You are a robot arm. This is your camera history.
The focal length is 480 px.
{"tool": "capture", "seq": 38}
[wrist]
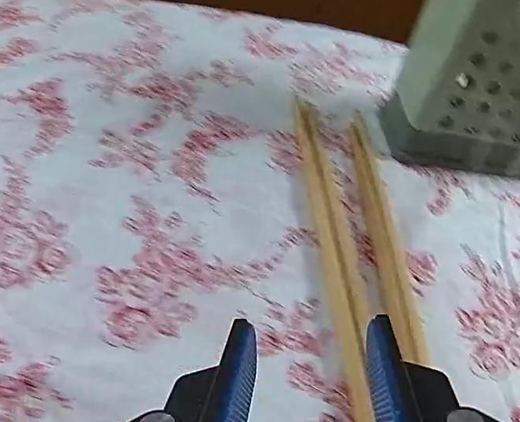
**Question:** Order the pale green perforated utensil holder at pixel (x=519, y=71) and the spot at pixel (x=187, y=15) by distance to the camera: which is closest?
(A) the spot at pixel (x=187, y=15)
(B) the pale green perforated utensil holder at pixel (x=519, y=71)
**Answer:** B

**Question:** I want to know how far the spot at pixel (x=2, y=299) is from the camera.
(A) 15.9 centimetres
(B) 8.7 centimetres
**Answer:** A

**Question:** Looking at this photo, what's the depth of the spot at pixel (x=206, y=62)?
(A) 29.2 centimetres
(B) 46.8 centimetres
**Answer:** A

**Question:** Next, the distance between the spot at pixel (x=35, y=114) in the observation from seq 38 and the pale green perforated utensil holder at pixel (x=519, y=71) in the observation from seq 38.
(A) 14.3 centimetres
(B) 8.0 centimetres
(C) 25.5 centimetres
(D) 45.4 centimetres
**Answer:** C

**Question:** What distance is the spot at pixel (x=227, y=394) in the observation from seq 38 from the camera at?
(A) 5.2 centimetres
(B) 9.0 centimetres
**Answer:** B

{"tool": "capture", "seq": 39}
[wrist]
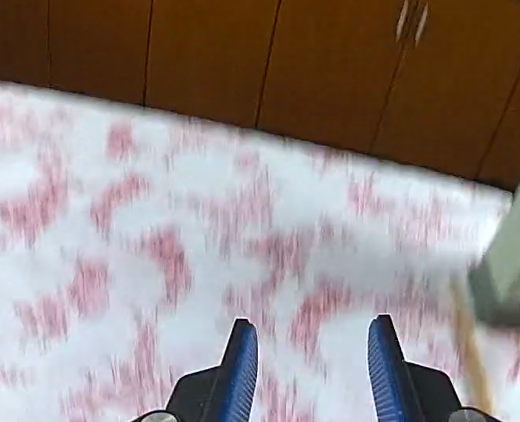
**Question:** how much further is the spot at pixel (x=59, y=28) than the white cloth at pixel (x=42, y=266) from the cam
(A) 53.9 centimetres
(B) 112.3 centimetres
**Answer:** B

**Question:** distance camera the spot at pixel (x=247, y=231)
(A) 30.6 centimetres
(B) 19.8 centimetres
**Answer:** A

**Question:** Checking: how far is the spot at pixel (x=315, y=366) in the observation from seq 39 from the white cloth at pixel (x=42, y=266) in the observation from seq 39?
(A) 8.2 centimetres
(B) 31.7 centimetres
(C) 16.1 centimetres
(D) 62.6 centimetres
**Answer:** C

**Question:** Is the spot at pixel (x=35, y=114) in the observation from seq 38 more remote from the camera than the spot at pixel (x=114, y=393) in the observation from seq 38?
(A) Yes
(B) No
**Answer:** A

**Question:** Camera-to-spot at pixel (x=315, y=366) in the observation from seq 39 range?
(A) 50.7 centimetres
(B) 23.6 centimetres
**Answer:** B

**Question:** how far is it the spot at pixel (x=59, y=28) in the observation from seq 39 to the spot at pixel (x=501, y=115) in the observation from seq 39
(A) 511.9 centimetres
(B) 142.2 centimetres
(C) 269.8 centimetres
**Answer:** B

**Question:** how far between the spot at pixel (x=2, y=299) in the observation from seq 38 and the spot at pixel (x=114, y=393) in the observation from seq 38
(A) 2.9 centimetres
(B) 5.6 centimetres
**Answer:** B

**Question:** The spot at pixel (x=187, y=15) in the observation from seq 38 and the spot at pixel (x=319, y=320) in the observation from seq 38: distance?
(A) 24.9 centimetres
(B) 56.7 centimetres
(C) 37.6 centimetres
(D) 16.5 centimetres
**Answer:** A

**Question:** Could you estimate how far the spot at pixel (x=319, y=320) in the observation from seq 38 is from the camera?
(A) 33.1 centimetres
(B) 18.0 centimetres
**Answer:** B

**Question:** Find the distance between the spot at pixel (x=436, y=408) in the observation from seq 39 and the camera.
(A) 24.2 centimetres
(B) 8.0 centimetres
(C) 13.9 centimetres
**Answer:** B

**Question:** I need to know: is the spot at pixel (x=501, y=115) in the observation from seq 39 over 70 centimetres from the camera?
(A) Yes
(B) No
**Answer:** A

